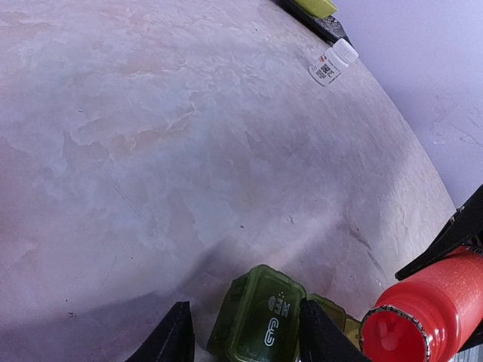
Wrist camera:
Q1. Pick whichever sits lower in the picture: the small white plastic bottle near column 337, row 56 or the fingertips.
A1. The fingertips.

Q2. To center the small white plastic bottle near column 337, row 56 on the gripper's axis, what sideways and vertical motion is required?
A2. 10.9 cm to the right, 9.6 cm up.

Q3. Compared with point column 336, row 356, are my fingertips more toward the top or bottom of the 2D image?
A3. Top.

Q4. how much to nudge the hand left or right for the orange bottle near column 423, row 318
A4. 7.1 cm to the right.

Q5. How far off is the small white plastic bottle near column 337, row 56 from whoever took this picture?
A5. Approximately 27.0 cm.

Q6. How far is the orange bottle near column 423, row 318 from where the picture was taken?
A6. Approximately 8.0 cm.

